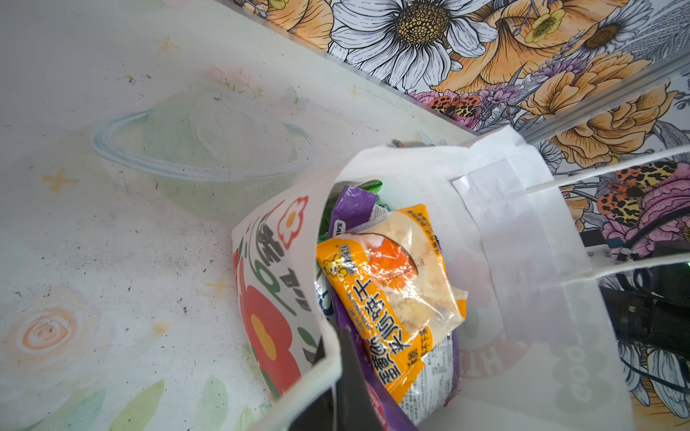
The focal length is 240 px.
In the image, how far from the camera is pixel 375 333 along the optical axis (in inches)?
5.01

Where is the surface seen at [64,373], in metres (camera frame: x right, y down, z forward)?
(-0.233, 0.134, 0.208)

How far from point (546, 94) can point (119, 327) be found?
97.6 cm

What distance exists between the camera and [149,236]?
0.266m

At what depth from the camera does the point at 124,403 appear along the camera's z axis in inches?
8.66

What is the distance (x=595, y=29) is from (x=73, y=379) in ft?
3.131

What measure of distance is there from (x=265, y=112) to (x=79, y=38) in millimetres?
224

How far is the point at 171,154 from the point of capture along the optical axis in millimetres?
302

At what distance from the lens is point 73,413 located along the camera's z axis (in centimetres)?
20.4

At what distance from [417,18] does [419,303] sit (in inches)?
21.14

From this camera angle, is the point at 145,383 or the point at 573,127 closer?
the point at 145,383

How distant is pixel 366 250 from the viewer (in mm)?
127

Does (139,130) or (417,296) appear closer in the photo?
(417,296)

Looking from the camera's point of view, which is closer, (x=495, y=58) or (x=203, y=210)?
(x=203, y=210)

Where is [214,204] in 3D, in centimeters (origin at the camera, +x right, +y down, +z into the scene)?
(-15.6, -0.4, 30.9)

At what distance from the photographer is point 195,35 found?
1.213 feet

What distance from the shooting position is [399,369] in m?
0.134
